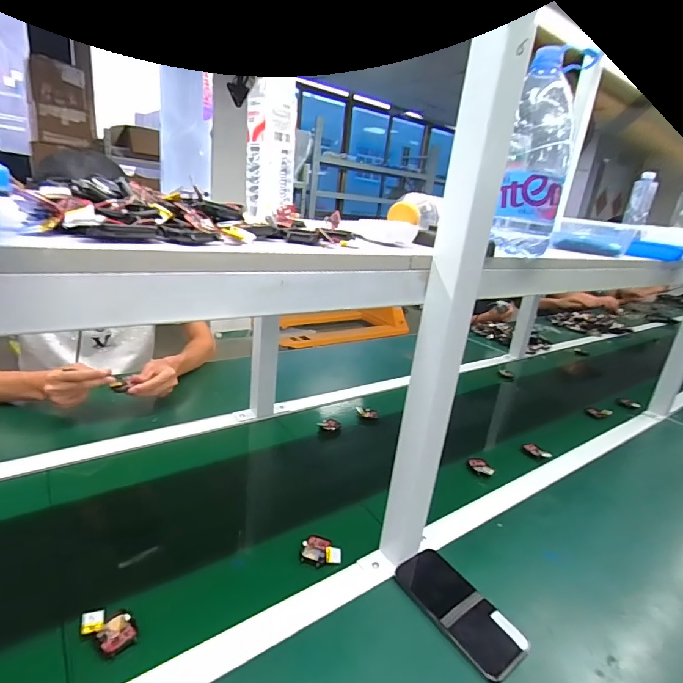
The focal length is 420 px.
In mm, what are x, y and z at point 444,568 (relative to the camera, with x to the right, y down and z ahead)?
(136, 299, 547)

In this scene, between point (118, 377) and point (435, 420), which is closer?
point (435, 420)

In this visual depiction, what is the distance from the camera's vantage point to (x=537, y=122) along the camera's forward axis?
0.489 m

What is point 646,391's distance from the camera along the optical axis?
3.398 feet

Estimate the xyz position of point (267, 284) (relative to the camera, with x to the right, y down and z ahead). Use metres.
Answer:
(-0.062, -0.048, 0.350)

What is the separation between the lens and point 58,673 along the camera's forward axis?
0.399 metres

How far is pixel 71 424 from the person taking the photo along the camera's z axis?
819 millimetres

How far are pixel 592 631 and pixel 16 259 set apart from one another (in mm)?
673

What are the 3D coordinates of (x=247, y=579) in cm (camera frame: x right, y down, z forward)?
(-11.4, 29.0, 50.6)

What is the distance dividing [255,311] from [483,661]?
17.60 inches

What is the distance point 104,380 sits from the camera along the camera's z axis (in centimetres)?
78.6

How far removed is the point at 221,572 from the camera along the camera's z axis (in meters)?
0.512

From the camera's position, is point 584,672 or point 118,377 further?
point 118,377

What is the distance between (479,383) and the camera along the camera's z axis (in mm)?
1625

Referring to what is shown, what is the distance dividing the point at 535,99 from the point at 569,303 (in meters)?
1.415

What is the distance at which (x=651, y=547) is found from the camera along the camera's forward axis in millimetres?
617

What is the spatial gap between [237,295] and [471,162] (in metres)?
0.257

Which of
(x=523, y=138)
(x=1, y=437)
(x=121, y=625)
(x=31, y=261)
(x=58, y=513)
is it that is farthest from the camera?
(x=58, y=513)

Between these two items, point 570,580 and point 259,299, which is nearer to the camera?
point 259,299

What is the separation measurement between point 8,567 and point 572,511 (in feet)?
3.944

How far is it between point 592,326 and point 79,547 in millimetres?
1772

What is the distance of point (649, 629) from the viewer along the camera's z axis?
19.76 inches

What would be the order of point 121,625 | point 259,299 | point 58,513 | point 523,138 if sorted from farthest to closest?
point 58,513 > point 523,138 > point 121,625 > point 259,299
